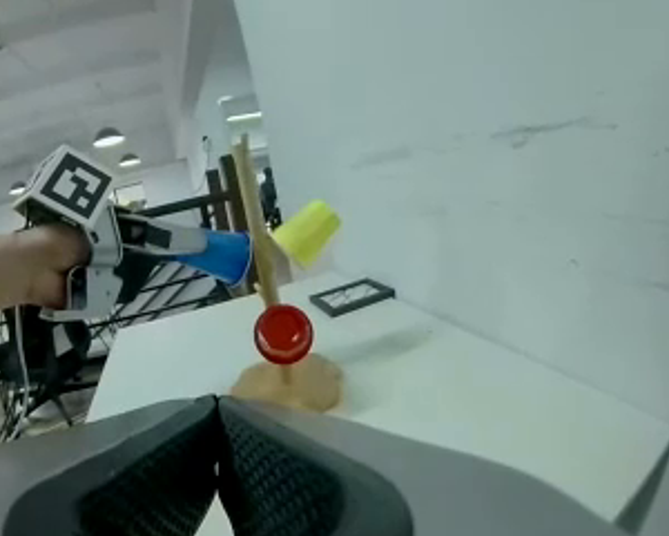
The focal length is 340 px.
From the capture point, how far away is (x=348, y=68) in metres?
0.64

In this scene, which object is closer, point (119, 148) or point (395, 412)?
point (395, 412)

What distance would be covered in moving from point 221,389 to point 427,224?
434 millimetres

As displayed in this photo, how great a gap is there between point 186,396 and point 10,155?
557.6 centimetres

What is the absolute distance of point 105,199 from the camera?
0.26m

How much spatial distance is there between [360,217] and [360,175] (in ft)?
0.33

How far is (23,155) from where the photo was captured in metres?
3.38

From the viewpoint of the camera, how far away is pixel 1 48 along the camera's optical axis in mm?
1711

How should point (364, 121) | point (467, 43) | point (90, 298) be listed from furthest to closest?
1. point (364, 121)
2. point (467, 43)
3. point (90, 298)

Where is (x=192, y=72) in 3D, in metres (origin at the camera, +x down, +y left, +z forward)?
(-1.751, 1.165, 2.507)

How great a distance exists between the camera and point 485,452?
33.1 cm

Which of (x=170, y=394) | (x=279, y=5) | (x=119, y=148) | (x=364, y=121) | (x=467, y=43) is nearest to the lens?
(x=467, y=43)

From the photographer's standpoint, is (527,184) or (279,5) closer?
(527,184)

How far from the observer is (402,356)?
1.724ft

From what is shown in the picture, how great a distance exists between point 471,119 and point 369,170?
28.4 centimetres

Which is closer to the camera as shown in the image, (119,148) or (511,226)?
(511,226)

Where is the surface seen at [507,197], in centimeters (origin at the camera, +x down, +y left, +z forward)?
(-8.7, -23.0, 44.4)

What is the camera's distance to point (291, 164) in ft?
3.51

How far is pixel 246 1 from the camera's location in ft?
3.13

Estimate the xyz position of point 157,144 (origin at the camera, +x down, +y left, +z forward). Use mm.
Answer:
(-1779, 2437, 4102)

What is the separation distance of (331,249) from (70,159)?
30.72 inches

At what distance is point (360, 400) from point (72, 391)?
210.3 cm

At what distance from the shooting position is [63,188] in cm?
22.6
